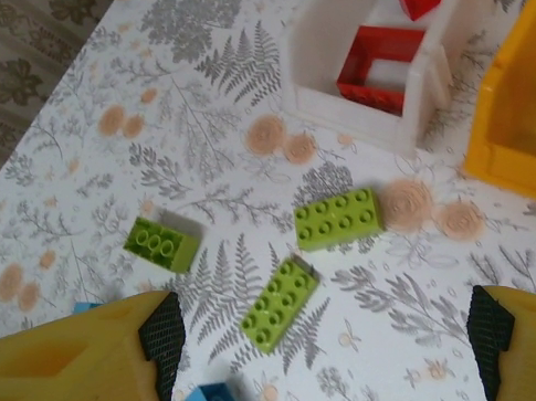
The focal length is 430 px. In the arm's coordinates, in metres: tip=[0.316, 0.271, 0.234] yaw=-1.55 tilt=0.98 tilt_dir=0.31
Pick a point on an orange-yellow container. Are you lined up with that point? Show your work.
Orange-yellow container: at (515, 134)
Spot straight below the gripper: (460, 346)
Error right in the picture ≈ 0.062 m
Error up in the picture ≈ 0.135 m
Picture right, in the arm's axes = (cos(yaw), sin(yaw)) = (cos(-1.55), sin(-1.55)) = (0.021, -1.000)
Picture up, in the arm's axes = (-sin(yaw), cos(yaw)) = (1.000, 0.021)
Move = error right * picture right + error up * picture up = 0.062 * (0.021, -1.000) + 0.135 * (1.000, 0.021) = (0.136, -0.059) m
New position = tip + move = (0.316, 0.271) + (0.136, -0.059) = (0.452, 0.212) m
Distance to move = sqrt(0.136^2 + (-0.059)^2) = 0.148 m
Lined up (within 0.02 m)? 0.148 >= 0.02, so no
